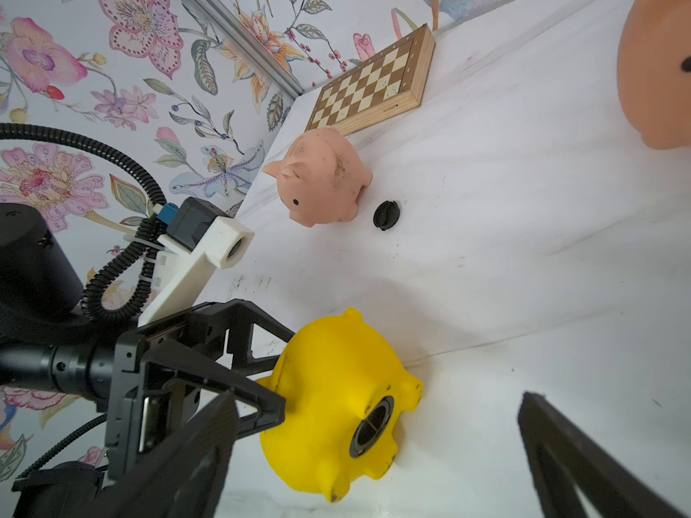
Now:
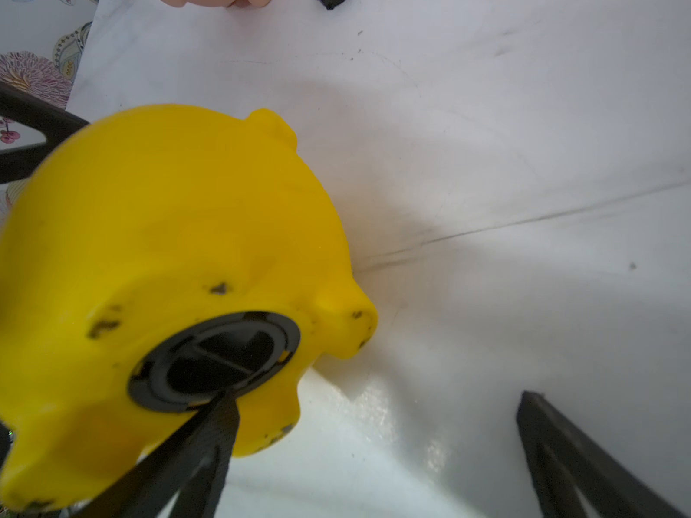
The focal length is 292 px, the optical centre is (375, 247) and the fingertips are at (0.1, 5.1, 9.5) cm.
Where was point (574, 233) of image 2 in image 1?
[490, 354]
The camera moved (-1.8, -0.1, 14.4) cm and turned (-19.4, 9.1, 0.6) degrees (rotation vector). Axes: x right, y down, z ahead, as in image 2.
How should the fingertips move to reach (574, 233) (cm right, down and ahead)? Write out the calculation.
Match in image 1: (490, 354)
Lens distortion: small
With the camera's turn undone = (490, 354) rotated by (19.4, -9.1, -0.6) degrees = (434, 247)
Shift in x = 434 − 574 = -140 px
Pixels from centre = 434 − 375 = 59 px
Depth = (focal length × move right − pixels from centre × move ahead) / shift = (292 × (-1.8) − 59 × 14.4) / (-140) = (-525.6 − 849.6) / (-140) = -1375.2 / (-140) = 9.8 cm
Right of the camera = (x − centre x) × depth / focal length = (574 − 375) × 9.8 / 292 = 6.7 cm
Down from the camera = (y − centre y) × depth / focal length = (233 − 247) × 9.8 / 292 = -0.5 cm
From the fingertips = (right, down, depth) − fingertips = (6.7, -0.5, 9.8) − (0.1, 5.1, 9.5) = (6.6, -5.6, 0.3) cm
Between the fingers? no
